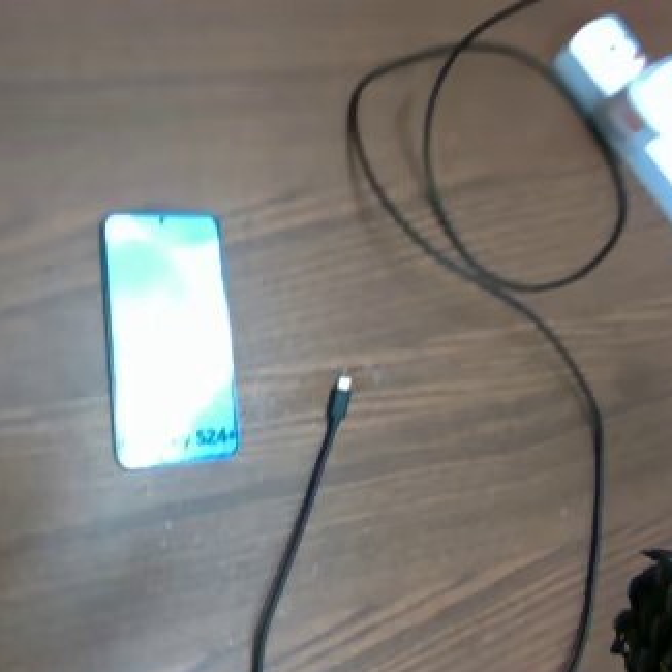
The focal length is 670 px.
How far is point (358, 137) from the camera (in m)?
0.490
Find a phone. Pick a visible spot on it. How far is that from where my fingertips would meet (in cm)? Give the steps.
Where the fingertips would meet: pixel (257, 611), depth ≈ 9.5 cm
Phone: pixel (164, 269), depth ≈ 42.4 cm
Forward = object depth - fingertip depth = 42.4 - 9.5 = 32.9 cm
Right of the fingertips ≈ -6.2 cm
Down from the fingertips ≈ -9.9 cm
Straight-line distance = sqrt(forward^2 + right^2 + down^2) = sqrt(32.9^2 + (-6.2)^2 + (-9.9)^2) = 34.9 cm
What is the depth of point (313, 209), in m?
0.470
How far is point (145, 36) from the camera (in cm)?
45.6
